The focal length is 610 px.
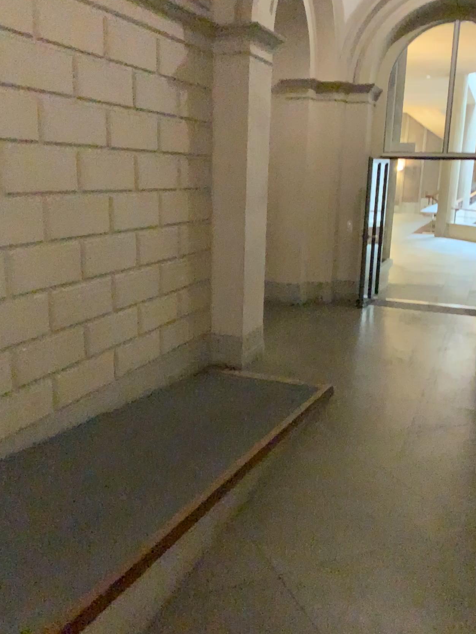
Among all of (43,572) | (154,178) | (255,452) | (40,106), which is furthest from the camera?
(154,178)

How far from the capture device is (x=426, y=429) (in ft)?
15.0

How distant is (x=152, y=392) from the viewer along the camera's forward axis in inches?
192

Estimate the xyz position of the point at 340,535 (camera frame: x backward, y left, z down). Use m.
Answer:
(-3.26, -0.55, 1.17)

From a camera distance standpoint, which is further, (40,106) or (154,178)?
(154,178)

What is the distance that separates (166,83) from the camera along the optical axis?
4802 millimetres

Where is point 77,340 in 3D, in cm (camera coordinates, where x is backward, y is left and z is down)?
(-403, 105, 16)

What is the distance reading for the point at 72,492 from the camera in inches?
123

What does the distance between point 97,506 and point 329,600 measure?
1.18 meters

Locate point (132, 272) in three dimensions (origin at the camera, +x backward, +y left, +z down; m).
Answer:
(-4.56, 0.79, -0.33)

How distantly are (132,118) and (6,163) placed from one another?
1338mm

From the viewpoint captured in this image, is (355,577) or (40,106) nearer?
(355,577)

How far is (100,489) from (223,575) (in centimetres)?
77

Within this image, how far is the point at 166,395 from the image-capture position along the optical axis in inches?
190

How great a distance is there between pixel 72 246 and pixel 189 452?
1483mm

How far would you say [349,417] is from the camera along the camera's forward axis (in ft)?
15.7

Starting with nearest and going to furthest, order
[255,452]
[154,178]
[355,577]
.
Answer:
[355,577] → [255,452] → [154,178]

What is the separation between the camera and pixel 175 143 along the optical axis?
16.4ft

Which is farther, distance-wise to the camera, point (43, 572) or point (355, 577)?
point (355, 577)

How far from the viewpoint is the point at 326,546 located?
3.16 m

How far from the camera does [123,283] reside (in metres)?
4.47

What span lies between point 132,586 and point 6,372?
61.6 inches

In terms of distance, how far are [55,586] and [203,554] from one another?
90 cm
